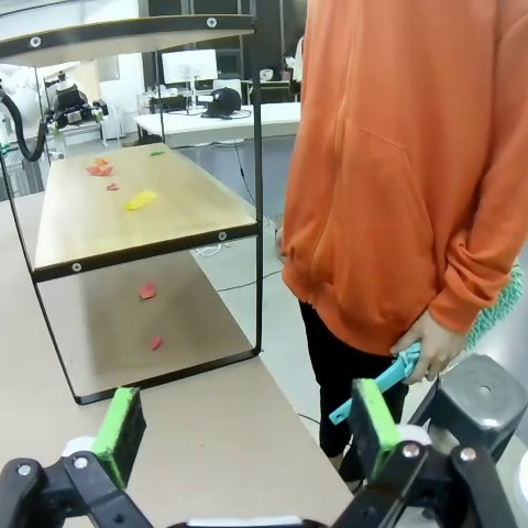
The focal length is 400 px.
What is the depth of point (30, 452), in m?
0.324
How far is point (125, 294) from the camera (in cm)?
55.6
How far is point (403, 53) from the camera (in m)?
0.402
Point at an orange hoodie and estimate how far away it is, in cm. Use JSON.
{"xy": [426, 160], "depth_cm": 44.4}
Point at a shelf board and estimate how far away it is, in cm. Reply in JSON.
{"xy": [86, 228], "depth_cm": 36.1}
